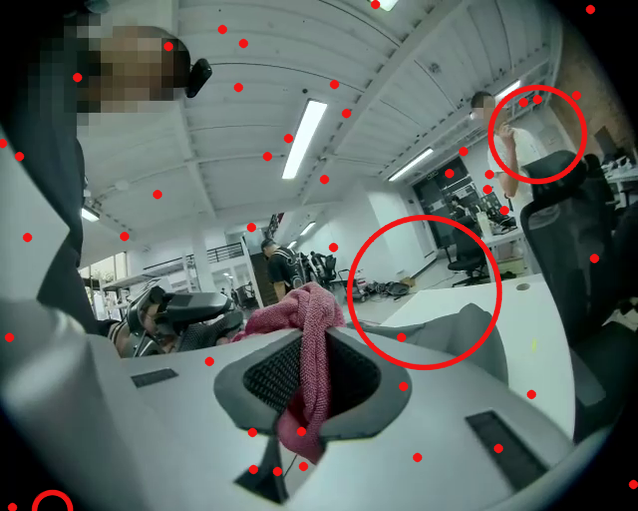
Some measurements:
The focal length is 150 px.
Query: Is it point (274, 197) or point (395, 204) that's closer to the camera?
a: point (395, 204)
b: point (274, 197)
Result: b
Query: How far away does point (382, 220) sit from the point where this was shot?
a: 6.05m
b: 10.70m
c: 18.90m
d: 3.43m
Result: d
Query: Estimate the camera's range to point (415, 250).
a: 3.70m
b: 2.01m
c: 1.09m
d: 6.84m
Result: a
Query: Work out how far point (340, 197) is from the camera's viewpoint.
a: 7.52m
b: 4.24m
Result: b
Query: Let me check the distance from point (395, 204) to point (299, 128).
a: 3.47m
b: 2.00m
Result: a
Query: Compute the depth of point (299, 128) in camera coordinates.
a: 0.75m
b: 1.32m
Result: b
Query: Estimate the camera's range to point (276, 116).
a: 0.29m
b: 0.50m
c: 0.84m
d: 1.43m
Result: d
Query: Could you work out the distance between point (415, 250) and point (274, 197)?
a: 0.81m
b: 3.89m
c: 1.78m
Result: b
